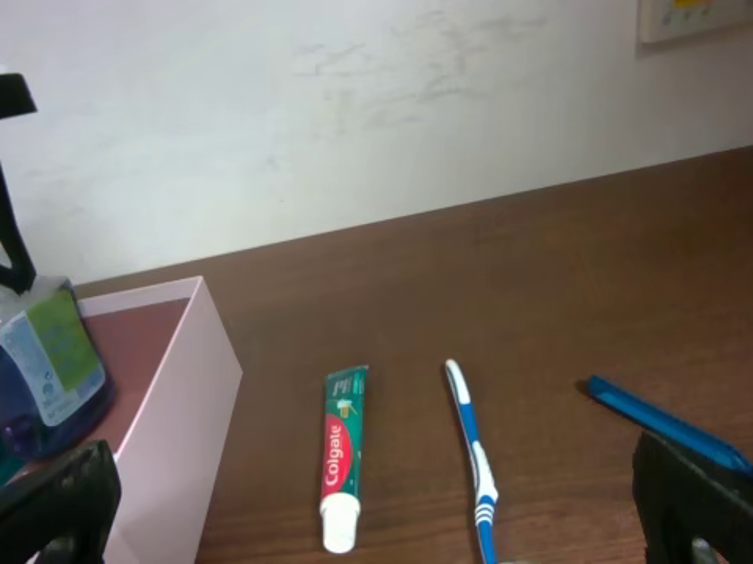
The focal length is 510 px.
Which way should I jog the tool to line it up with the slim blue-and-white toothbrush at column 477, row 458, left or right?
right
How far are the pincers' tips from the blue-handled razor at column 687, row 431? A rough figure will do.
approximately 26 centimetres
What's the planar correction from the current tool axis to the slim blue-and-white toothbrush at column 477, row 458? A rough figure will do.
right 6 centimetres and down 13 centimetres
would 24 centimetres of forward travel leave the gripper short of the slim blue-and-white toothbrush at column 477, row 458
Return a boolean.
false
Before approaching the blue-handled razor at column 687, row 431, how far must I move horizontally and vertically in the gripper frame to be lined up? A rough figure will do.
right 18 centimetres and down 12 centimetres
